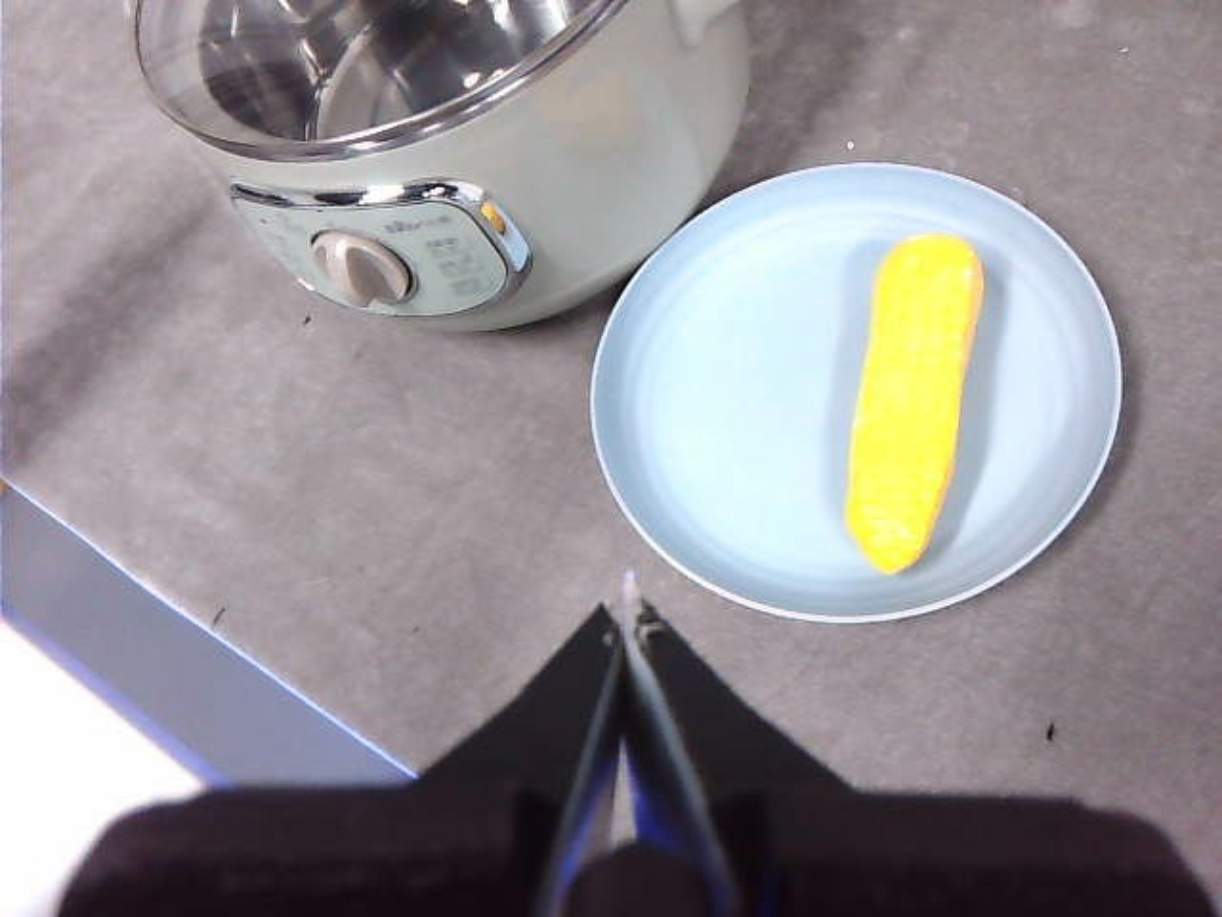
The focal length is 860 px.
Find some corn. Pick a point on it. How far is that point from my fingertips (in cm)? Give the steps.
Where the fingertips would meet: pixel (625, 621), depth ≈ 13.4 cm
Corn: pixel (930, 277), depth ≈ 32.4 cm
Forward = object depth − fingertip depth = 32.4 − 13.4 = 19.0 cm
Right of the fingertips ≈ 11.4 cm
Down from the fingertips ≈ -9.3 cm
Straight-line distance = √(forward² + right² + down²) = √(19.0² + 11.4² + (-9.3)²) = 24.0 cm
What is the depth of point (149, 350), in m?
0.476
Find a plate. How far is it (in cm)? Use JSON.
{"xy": [728, 363], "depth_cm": 37.4}
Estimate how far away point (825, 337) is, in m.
0.367
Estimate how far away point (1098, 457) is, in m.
0.299
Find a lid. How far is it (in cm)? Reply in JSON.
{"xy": [270, 77], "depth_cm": 40.4}
